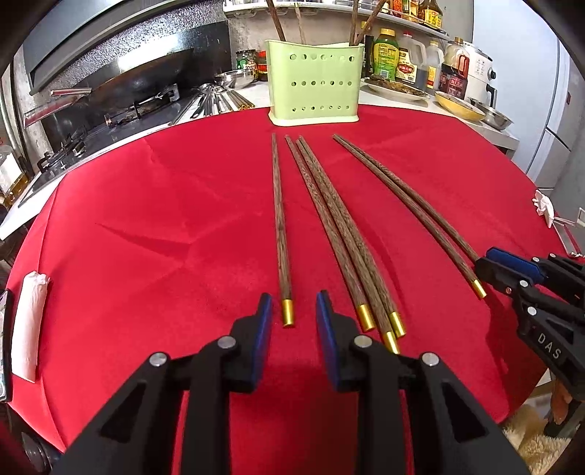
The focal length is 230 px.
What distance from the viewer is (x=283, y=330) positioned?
0.403 ft

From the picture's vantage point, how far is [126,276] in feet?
0.477

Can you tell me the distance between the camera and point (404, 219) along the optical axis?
17.5 cm

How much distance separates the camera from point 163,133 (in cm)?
32.6

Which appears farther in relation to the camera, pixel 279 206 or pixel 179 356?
pixel 279 206

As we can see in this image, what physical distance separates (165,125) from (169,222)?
1.073 ft

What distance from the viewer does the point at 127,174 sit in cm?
24.7

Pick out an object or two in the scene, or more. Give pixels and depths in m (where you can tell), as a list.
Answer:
- pale green perforated utensil holder [314, 94]: 0.270 m
- rolled white cloth [29, 325]
- wok [121, 84]
- red tablecloth [146, 238]: 0.170 m
- lone chopstick [279, 219]: 0.172 m

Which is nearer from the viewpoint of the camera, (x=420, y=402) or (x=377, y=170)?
(x=420, y=402)

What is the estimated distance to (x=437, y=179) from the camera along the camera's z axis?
215 millimetres

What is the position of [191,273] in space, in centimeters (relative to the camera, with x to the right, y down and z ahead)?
(-7.0, 1.9, 14.7)

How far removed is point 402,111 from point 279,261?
0.441 metres

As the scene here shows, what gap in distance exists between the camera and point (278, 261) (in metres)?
0.150

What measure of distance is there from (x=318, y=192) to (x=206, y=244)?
0.347 feet

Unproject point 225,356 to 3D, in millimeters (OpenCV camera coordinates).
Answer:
(-23, 39, 70)

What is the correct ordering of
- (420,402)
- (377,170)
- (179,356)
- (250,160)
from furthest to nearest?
(250,160) > (377,170) > (179,356) > (420,402)

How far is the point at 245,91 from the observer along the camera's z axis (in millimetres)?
514

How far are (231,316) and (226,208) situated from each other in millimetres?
97
